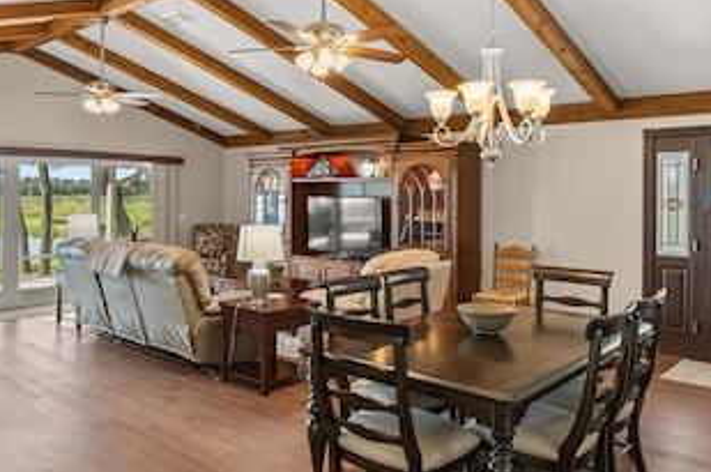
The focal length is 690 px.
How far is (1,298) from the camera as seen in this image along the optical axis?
7.97 m

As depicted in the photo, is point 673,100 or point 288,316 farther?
point 673,100

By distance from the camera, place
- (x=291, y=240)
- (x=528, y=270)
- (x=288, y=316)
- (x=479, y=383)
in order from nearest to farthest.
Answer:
(x=479, y=383), (x=288, y=316), (x=528, y=270), (x=291, y=240)

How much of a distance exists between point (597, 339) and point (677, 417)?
246cm

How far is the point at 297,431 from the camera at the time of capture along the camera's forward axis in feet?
13.8

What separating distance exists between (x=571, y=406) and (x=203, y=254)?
696 centimetres

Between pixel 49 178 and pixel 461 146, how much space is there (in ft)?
16.8

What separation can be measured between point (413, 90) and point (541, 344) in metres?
4.38

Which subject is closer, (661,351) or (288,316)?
(288,316)

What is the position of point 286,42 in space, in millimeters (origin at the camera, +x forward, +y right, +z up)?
(6773, -713, 1957)

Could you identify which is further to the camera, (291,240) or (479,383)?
(291,240)

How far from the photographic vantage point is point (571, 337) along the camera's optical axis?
3.63m

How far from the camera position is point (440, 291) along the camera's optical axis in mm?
6563

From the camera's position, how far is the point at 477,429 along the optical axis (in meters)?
3.17

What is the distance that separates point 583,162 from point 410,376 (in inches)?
189

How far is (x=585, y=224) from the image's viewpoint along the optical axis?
23.0 feet

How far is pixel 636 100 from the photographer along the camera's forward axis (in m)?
6.58

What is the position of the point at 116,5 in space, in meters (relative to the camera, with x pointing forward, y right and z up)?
(5.93, -2.19, 2.10)

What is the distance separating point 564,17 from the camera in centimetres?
541

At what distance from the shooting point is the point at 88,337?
6.47 m

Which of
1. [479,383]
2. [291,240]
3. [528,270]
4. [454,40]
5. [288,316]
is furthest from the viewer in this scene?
[291,240]

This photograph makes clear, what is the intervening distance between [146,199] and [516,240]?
509cm

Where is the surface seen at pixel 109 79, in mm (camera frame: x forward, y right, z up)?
(8613, -3256, 2066)
